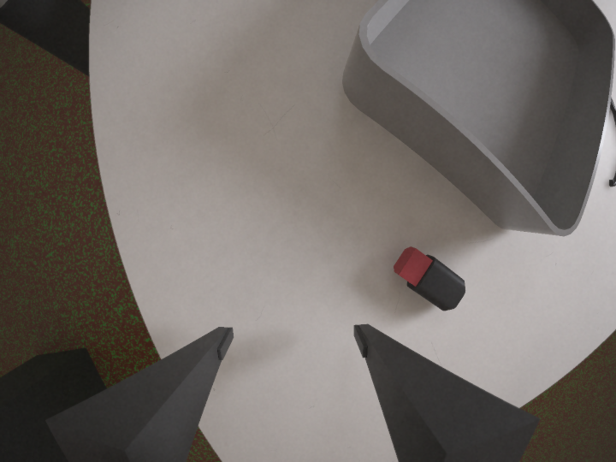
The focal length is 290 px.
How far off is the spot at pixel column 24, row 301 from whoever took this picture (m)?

About 0.928 meters from the camera.

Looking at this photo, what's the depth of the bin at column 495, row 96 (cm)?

It's roughly 15.9 centimeters from the lens.

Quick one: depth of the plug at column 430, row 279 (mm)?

The camera is 151 millimeters from the plug at column 430, row 279.

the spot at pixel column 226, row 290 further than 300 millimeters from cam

nope

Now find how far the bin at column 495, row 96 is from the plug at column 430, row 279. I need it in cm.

Just about 13.8 centimeters.

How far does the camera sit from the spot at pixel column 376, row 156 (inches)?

I'd say 6.4 inches.

